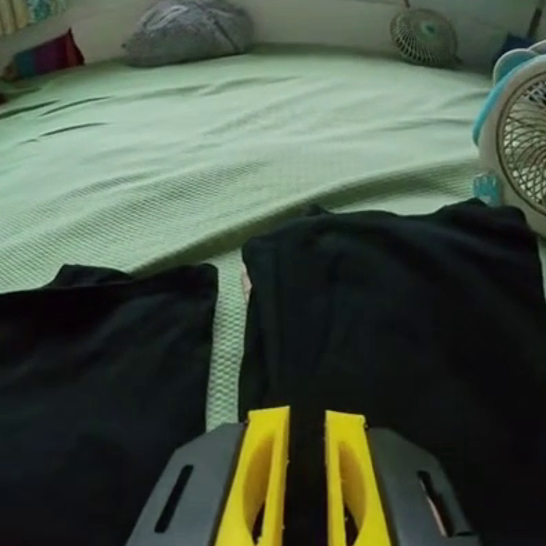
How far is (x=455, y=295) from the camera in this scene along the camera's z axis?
10.96 inches

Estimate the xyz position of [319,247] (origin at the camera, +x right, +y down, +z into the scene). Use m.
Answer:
(0.036, -0.021, 0.317)

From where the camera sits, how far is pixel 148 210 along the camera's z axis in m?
0.524

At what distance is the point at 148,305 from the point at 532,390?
0.349 meters

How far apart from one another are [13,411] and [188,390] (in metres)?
0.183

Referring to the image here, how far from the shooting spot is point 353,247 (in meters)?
0.316

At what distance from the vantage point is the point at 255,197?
0.519 meters

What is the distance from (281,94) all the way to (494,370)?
788 mm

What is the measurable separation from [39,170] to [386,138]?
2.015 ft

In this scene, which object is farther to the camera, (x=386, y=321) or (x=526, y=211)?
(x=526, y=211)

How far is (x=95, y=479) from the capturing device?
0.858ft

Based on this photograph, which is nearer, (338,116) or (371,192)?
(371,192)

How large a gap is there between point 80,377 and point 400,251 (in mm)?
304

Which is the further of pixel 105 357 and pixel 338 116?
pixel 338 116

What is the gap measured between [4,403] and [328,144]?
568mm

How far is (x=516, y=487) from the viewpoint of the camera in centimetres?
18.9

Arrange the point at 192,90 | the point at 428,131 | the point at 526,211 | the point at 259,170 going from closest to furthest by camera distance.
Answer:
the point at 526,211, the point at 259,170, the point at 428,131, the point at 192,90

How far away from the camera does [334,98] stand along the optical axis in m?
0.837

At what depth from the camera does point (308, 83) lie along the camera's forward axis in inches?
36.38

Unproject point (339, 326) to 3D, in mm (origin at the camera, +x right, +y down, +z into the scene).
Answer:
(46, 35, 265)

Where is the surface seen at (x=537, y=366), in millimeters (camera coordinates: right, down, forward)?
(197, 55, 243)

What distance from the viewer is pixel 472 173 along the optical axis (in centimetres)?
56.2

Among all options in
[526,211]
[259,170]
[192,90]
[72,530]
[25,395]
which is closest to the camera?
[72,530]
